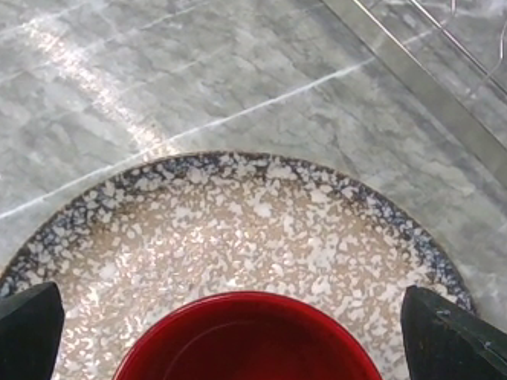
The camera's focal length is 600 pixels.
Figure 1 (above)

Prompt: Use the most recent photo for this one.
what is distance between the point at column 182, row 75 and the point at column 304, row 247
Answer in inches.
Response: Straight line: 5.0 in.

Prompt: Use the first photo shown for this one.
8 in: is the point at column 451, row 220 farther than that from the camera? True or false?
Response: True

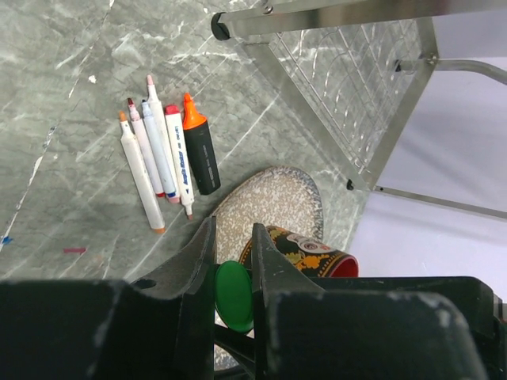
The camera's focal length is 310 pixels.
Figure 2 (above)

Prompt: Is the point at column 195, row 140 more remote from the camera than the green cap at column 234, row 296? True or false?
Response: True

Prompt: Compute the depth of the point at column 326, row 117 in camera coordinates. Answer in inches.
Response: It's about 18.2 in away.

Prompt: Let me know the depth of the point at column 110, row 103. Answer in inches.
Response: Around 9.2 in.

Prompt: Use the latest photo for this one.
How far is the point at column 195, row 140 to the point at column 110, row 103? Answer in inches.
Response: Somewhere around 3.0 in.

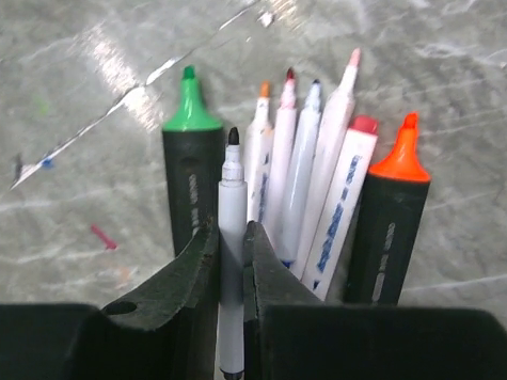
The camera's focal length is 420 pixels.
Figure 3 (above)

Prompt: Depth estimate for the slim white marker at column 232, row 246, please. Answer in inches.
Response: Approximately 5.0 in.

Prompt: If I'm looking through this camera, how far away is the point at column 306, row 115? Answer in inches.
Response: Estimated at 7.1 in.

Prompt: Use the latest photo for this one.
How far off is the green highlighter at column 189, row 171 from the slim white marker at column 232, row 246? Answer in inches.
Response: I'd say 2.5 in.

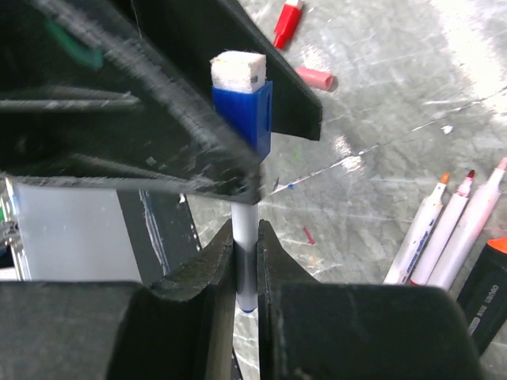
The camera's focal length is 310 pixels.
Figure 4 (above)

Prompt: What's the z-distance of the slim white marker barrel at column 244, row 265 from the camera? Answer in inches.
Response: Maybe 4.3 in.

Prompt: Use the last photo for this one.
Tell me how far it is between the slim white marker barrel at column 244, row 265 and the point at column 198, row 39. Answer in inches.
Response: They're about 3.2 in apart.

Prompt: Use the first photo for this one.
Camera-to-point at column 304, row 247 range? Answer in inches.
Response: The depth is 12.9 in.

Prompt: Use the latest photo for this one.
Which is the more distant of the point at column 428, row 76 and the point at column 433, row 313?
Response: The point at column 428, row 76 sits farther back.

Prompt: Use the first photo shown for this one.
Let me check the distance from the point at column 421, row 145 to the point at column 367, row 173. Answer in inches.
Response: Roughly 1.4 in in a straight line.

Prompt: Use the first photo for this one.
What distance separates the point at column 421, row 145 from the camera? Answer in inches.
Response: It's roughly 13.9 in from the lens.

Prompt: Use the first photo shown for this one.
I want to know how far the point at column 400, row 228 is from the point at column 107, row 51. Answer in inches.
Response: 7.9 in or so.

